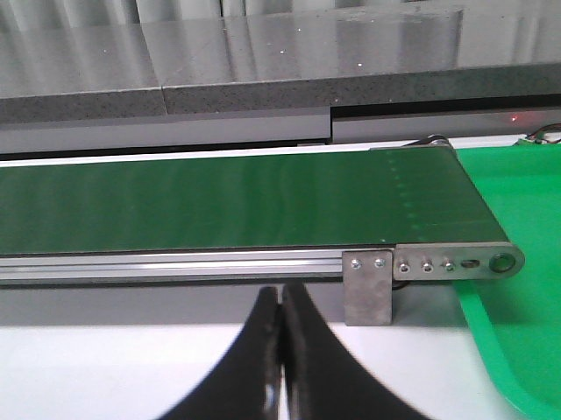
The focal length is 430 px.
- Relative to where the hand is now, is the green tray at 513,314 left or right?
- right
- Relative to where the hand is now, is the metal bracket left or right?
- right
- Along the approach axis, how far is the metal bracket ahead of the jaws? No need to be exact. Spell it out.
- fifteen centimetres
